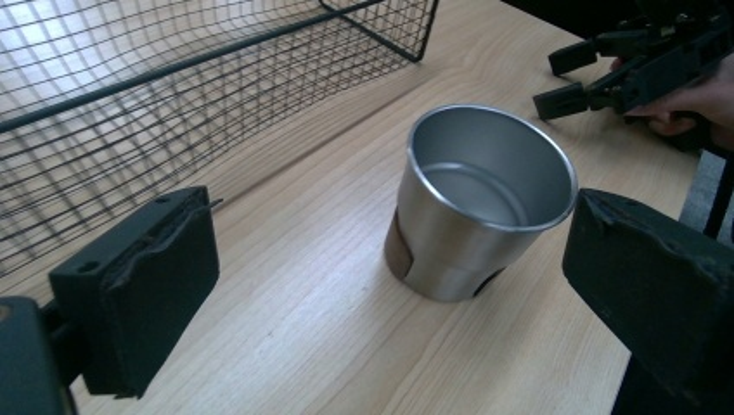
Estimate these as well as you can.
farther one between the spot at 544,121 and the cup	The spot at 544,121.
basket (x, y)	173,104
